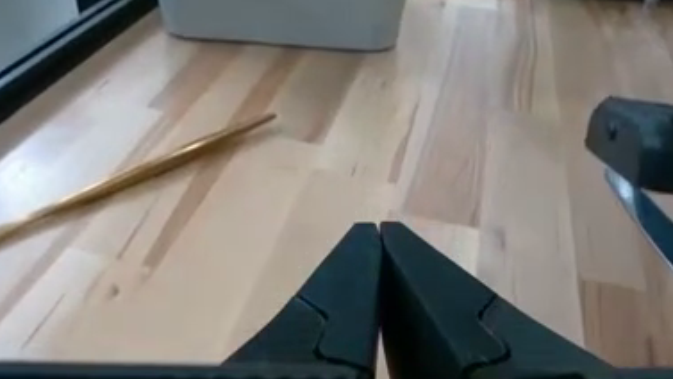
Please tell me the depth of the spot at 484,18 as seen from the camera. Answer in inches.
That's 19.1 in.
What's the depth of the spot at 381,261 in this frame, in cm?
Somewhere near 8.8 cm.
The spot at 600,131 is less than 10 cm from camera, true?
no
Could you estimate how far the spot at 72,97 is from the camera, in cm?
Maybe 36.0 cm.
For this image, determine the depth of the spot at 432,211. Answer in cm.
Looks like 29.1 cm.
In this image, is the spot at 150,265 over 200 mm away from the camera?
yes
